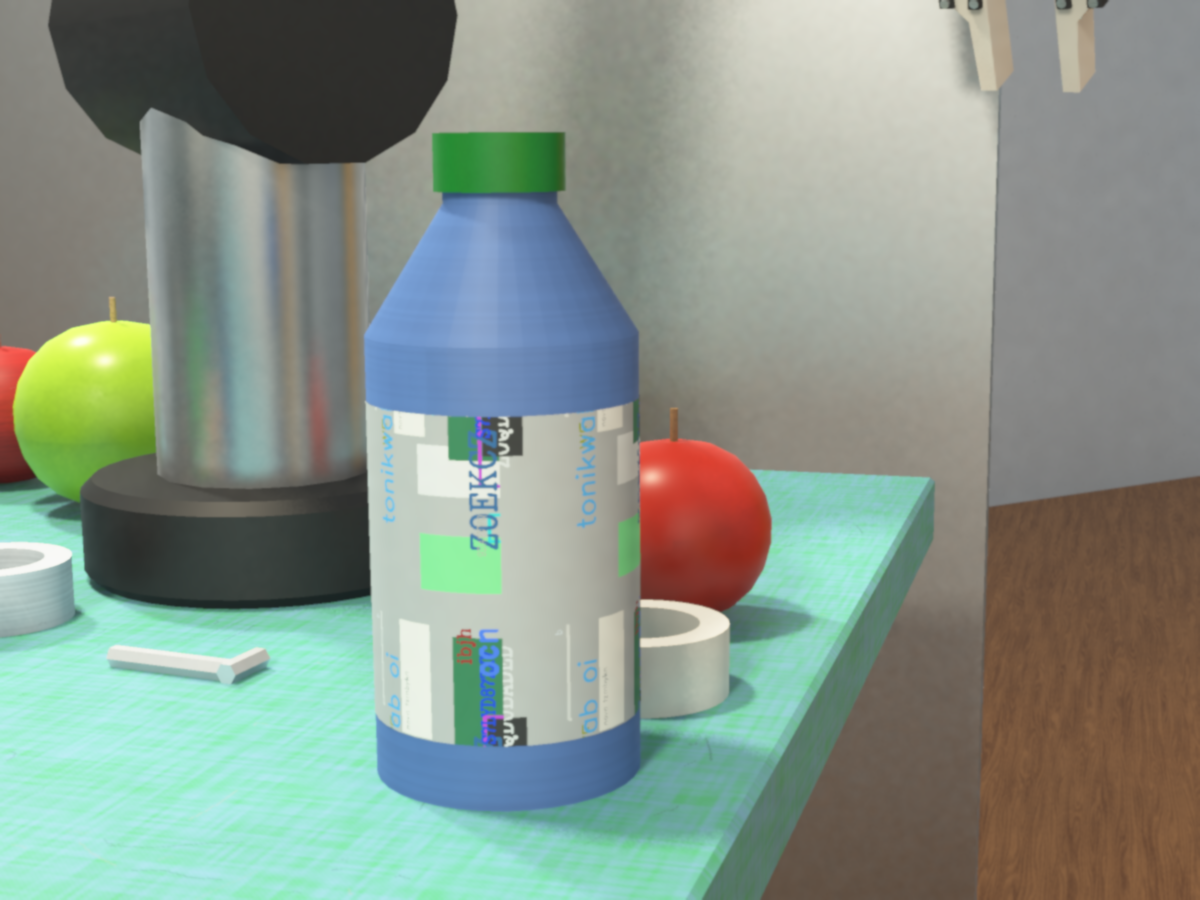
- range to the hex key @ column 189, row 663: 48.9 cm.
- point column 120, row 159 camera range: 108.2 cm.
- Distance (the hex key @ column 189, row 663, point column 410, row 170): 58.4 cm.
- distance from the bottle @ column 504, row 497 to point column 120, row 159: 77.9 cm.
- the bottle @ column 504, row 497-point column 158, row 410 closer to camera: The bottle @ column 504, row 497.
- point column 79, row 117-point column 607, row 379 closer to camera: Point column 607, row 379.
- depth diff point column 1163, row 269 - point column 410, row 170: 352.1 cm.
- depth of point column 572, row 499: 38.2 cm.
